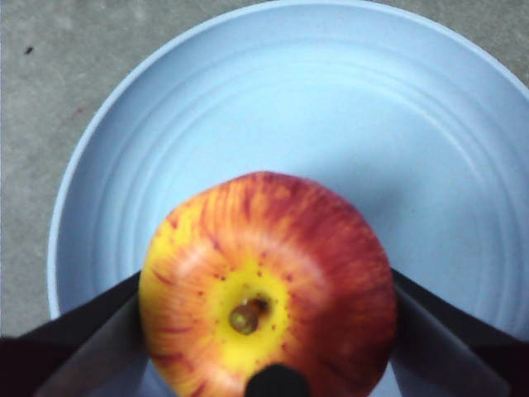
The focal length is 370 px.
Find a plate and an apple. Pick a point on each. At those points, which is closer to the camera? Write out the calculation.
Plate: at (362, 98), depth ≈ 16.5 cm
Apple: at (267, 272), depth ≈ 8.4 cm
Depths: 8.4 < 16.5
Closer to the camera: apple
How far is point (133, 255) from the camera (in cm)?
15.6
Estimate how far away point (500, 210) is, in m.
0.16
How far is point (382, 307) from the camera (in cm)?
8.8
